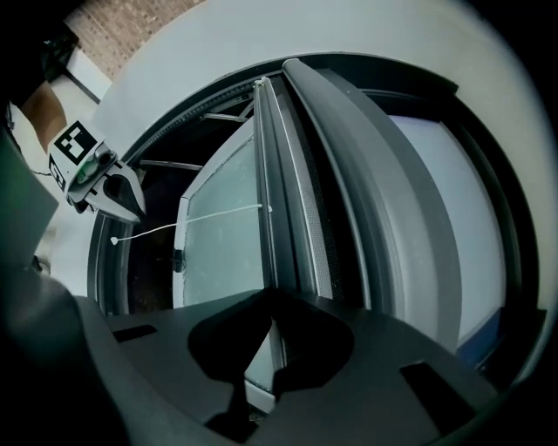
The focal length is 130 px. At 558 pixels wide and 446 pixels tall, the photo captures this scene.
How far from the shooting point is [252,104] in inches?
12.55

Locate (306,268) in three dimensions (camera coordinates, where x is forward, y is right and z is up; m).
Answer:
(0.108, 0.025, -0.038)

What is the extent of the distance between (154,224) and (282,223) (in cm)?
75.8

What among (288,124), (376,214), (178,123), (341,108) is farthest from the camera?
(178,123)

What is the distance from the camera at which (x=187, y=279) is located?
50.9 cm

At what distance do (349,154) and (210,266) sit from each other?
450 millimetres

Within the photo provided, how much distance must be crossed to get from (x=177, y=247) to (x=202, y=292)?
0.355m

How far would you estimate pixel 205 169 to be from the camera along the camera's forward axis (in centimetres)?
52.8

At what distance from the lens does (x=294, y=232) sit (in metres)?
0.119

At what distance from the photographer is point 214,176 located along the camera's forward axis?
54.6 centimetres

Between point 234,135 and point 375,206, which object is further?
point 234,135

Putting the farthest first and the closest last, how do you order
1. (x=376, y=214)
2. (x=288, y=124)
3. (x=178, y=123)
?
(x=178, y=123), (x=288, y=124), (x=376, y=214)

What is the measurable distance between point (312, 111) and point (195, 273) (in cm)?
59.4

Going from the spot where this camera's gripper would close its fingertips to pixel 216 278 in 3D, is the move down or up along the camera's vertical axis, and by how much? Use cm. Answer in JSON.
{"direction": "down", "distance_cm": 10.9}

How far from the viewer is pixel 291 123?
15.5 centimetres

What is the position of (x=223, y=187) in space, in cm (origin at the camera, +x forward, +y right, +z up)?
(45.0, -19.5, 13.2)

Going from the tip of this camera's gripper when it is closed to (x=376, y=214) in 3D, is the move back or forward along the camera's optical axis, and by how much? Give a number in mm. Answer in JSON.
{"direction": "back", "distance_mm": 36}

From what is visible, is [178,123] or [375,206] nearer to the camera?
[375,206]

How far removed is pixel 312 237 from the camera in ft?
0.376

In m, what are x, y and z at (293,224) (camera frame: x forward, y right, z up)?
(0.121, 0.015, 0.000)

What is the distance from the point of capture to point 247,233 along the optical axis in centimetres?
30.9

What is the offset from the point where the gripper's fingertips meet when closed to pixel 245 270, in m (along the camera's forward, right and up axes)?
(0.181, -0.066, -0.053)

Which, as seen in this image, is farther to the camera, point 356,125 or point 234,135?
point 234,135

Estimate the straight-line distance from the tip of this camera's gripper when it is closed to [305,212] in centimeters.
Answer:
7.3

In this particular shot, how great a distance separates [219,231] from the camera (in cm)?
39.6

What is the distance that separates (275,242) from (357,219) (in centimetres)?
7.4
